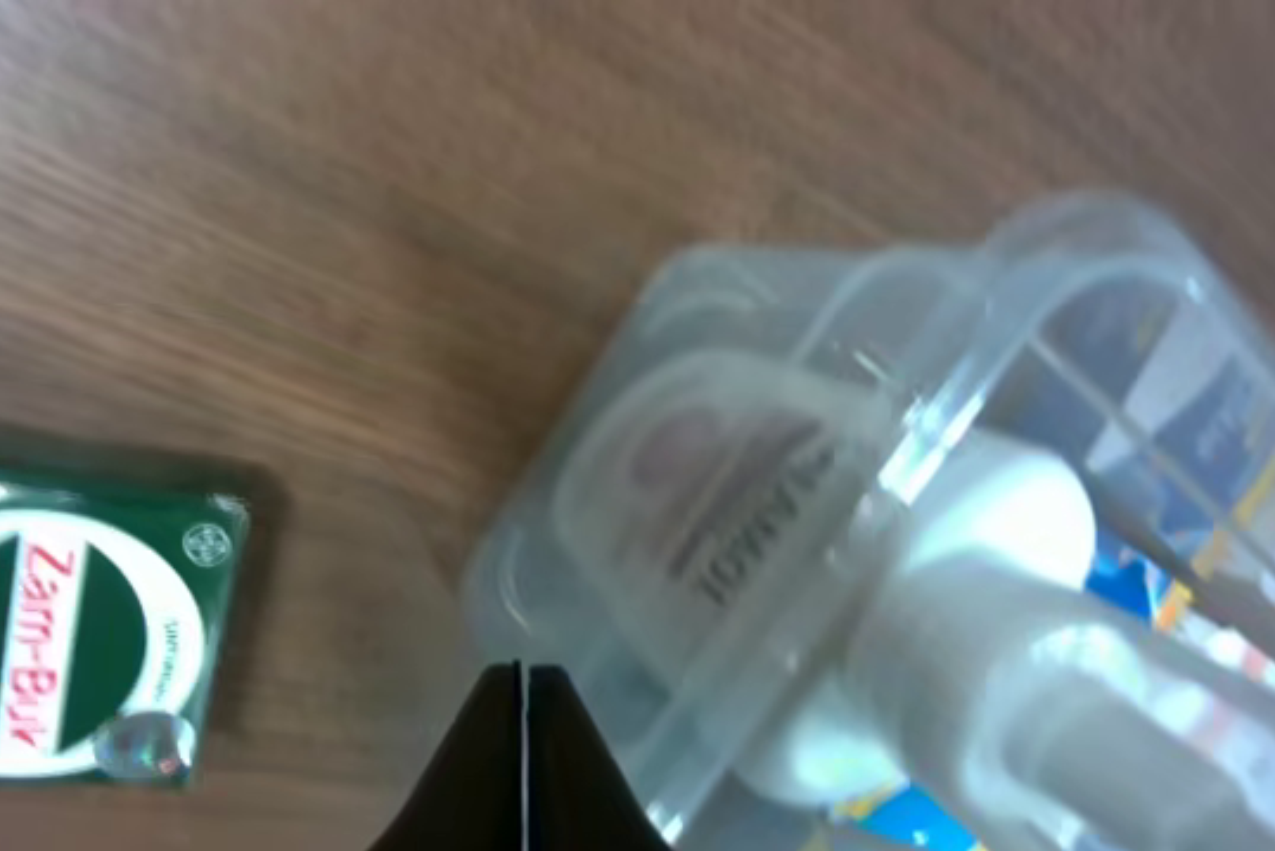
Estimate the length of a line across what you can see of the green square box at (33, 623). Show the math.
Actual size ≈ 6.5 cm
Edges: (22, 781), (48, 438)
Size in the image = √((48 - 22)² + (781 - 438)²) = 344 px
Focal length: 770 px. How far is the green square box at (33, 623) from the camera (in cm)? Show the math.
Distance = focal length · actual size / size in the image = 770 · 6.5 / 344 = 14.5 cm
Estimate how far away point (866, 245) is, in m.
0.199
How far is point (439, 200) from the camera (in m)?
0.162
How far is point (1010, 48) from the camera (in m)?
0.195
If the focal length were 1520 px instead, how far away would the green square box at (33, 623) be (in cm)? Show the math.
Distance = focal length · actual size / size in the image = 1520 · 6.5 / 344 = 28.7 cm
